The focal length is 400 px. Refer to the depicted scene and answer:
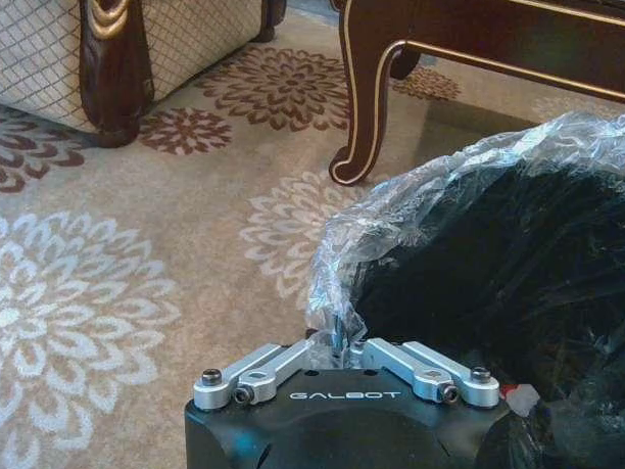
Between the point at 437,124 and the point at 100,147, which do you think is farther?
the point at 437,124

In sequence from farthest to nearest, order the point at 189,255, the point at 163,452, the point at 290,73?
the point at 290,73 → the point at 189,255 → the point at 163,452

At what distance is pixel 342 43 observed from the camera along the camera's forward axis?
28.68 inches

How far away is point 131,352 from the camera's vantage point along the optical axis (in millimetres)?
557

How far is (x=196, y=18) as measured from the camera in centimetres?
101.6

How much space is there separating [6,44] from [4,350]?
565 mm

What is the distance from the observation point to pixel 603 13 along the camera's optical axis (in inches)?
22.68

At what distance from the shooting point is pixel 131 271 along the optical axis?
2.158 feet

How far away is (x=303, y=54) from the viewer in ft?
4.78

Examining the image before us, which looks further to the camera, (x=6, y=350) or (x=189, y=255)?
(x=189, y=255)

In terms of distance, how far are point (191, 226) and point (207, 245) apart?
0.06 m

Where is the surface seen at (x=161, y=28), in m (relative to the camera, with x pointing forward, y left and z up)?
(0.901, 0.334, 0.458)

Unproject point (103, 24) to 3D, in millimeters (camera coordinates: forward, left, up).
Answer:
(721, 371, 374)

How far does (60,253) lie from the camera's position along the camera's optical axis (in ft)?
2.18

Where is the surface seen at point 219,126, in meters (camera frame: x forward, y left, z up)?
(1.025, 0.235, 0.273)

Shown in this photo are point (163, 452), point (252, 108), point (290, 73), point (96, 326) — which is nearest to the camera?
point (163, 452)

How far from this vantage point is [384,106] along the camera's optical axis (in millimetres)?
796

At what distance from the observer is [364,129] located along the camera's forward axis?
815mm

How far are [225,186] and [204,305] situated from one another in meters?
0.31

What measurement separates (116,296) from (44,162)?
1.325 ft

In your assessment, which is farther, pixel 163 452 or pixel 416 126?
pixel 416 126

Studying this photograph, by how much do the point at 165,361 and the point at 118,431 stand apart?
0.10 m

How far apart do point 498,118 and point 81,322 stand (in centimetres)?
128.0
